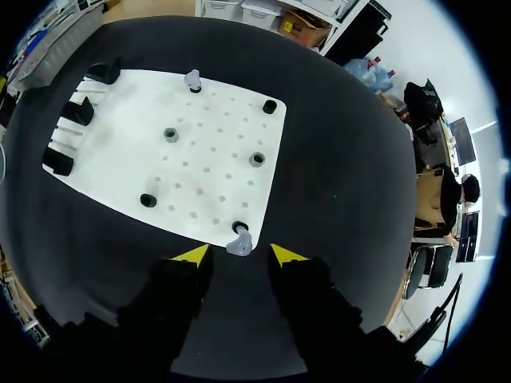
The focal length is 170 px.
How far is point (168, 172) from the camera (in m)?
0.136
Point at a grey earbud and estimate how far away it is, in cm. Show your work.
Location: (239, 242)
Opposite edges: (235, 255), (247, 231)
Apparent size = √((247 - 235)² + (255 - 231)²) = 27 px
Real size ≈ 1.8 cm
Distance from the camera = focal length · real size / apparent size = 170 · 1.8 / 27 = 11.3 cm
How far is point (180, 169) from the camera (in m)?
0.138
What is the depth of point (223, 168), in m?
0.146
